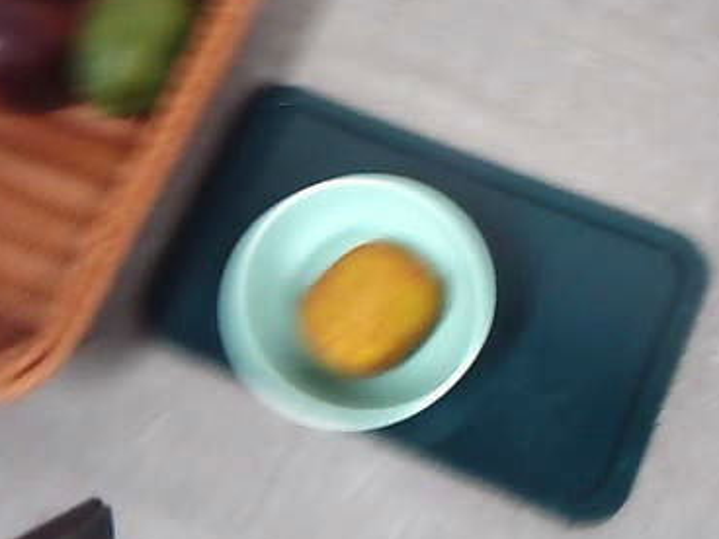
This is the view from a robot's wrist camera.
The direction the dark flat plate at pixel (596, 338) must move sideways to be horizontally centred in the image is left.
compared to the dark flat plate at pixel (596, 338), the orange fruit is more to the left in this shot.
